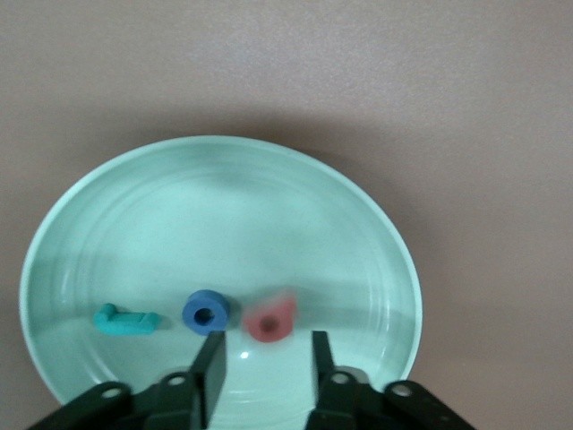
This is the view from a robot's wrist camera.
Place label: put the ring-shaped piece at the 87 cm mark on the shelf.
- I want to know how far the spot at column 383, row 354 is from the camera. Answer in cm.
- 19.5 cm
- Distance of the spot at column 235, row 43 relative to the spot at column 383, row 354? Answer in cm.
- 17.9 cm
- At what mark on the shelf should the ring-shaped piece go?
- The 87 cm mark
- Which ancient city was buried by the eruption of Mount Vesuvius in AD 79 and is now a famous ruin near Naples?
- Pompeii
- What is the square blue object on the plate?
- The blue object isn't square; it's round with a hole in the middle.
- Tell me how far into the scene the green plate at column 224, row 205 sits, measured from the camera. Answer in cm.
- 17.6 cm
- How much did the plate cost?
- I can't tell the plate's price from a photo.
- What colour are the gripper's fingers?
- The gripper's fingers are black.
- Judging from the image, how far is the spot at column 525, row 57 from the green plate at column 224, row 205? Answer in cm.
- 16.1 cm
